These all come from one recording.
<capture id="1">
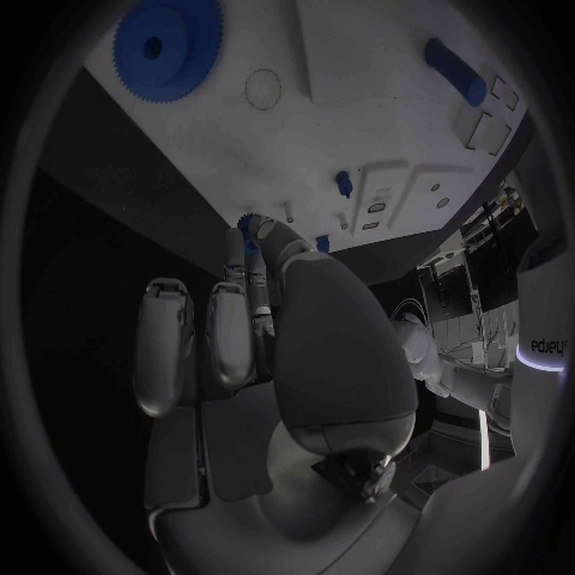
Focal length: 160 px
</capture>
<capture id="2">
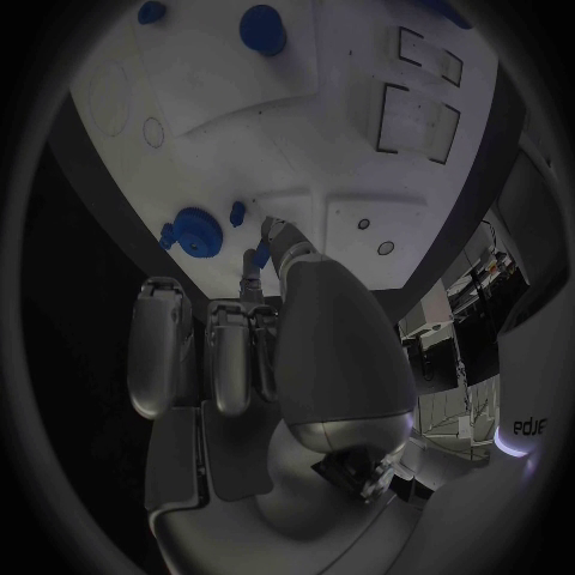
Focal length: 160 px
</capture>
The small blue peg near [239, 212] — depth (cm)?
14.6
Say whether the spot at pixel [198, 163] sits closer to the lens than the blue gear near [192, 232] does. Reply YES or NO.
YES
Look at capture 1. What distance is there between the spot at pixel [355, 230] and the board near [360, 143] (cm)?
12.3
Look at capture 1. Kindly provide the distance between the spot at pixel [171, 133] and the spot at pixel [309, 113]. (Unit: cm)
10.2
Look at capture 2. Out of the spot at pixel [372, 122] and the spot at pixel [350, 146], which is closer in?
spot at pixel [372, 122]
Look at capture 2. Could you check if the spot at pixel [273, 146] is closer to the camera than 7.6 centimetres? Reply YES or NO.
NO
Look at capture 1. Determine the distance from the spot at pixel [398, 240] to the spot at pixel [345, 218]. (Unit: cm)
18.3
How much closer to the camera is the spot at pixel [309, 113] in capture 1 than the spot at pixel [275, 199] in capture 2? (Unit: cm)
5.2
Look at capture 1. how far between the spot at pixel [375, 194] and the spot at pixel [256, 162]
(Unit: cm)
13.3
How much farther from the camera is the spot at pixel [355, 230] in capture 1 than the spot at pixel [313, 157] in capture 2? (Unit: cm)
10.6
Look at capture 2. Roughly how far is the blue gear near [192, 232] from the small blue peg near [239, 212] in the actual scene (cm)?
5.8
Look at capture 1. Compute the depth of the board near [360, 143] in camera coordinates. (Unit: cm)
10.9
